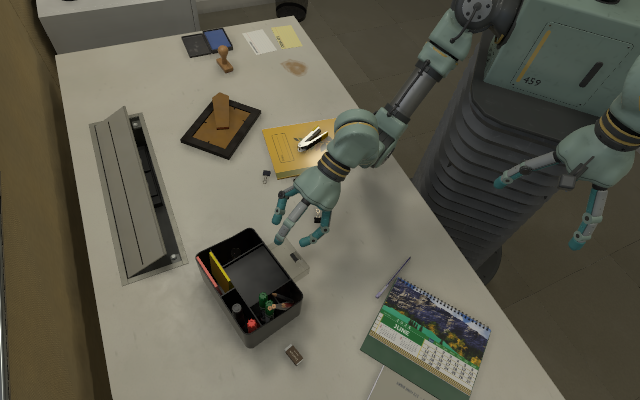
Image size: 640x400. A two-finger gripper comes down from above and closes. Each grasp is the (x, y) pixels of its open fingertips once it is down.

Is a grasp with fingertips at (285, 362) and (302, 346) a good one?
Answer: Yes

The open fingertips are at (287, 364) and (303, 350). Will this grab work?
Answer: Yes

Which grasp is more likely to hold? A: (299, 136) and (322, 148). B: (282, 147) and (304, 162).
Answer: A

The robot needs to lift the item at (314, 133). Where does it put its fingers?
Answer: [[301, 135], [322, 146]]

